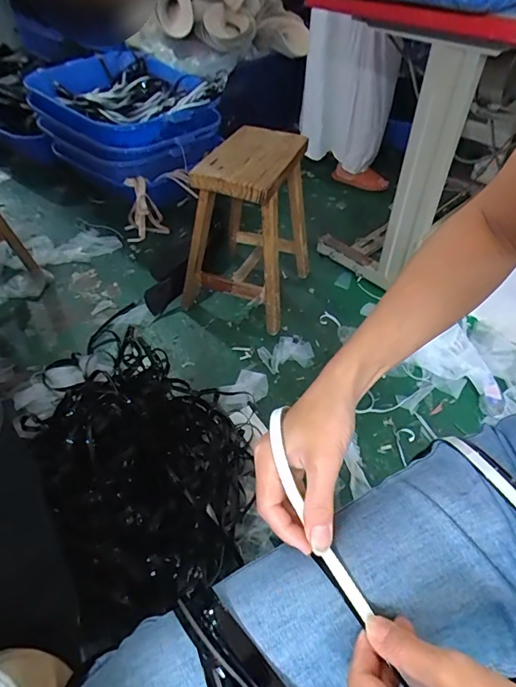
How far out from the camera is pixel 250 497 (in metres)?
0.932

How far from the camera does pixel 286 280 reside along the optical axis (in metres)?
1.424

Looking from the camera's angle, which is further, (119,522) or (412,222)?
(412,222)

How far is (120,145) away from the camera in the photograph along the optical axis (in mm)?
1432

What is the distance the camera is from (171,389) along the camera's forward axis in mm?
1062

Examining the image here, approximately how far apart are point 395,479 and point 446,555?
2.91 inches

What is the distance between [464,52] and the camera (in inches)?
34.13

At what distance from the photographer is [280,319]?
49.75 inches

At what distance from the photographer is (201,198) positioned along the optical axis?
43.10 inches

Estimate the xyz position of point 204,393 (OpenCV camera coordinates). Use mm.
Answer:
(-130, 123, 1070)

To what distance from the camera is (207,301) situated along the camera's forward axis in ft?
4.488

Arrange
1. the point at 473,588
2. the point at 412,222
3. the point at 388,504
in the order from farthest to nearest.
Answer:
the point at 412,222
the point at 388,504
the point at 473,588

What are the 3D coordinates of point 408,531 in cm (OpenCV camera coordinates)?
(10.7, 13.4, 31.1)

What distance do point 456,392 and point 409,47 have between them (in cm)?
93.7

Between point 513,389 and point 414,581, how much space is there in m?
0.972

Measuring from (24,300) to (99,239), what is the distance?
361 mm

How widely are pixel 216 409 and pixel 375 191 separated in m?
1.272

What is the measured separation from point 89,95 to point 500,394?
1724mm

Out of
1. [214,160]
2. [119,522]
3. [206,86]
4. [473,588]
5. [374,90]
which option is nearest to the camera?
[473,588]

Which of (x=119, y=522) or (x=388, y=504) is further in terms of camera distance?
(x=119, y=522)

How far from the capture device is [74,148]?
65.88 inches

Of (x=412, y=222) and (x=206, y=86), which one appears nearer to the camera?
(x=412, y=222)

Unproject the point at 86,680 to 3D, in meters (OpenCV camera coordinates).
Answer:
(-0.110, 0.217, 0.281)
